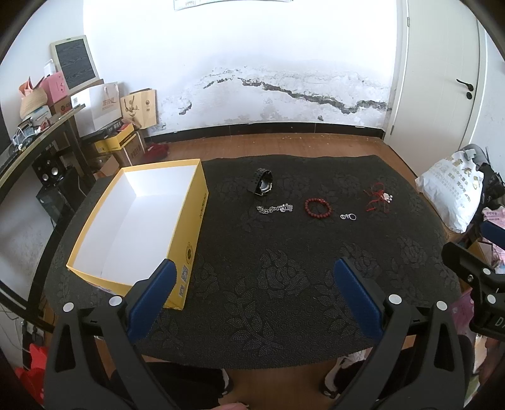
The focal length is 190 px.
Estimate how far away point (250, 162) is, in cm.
59.3
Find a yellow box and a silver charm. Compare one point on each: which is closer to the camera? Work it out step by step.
Yellow box: at (114, 143), depth ≈ 107.2 cm
Silver charm: at (284, 207), depth ≈ 45.6 cm
Depths: 45.6 < 107.2
Closer: silver charm
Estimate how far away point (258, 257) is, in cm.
36.7
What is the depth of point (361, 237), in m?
0.380
